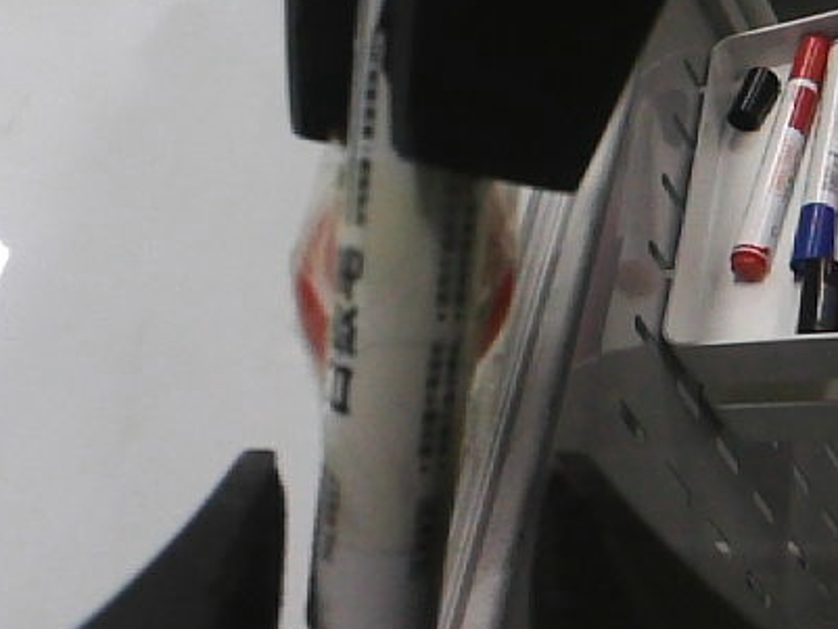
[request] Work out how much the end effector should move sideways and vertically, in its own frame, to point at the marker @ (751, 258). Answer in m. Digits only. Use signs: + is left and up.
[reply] -0.151, -0.094
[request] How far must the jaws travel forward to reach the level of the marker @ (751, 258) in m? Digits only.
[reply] 0.313
